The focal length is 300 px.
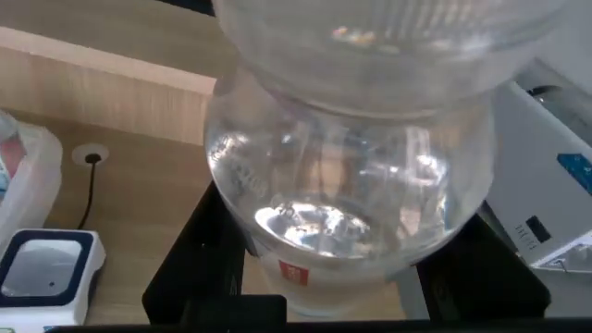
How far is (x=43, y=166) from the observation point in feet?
1.462

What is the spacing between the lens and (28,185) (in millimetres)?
419

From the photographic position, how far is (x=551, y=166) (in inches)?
59.54

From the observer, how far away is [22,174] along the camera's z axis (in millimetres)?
418

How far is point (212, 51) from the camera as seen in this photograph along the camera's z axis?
1.176 ft

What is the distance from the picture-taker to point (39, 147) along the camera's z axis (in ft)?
1.465
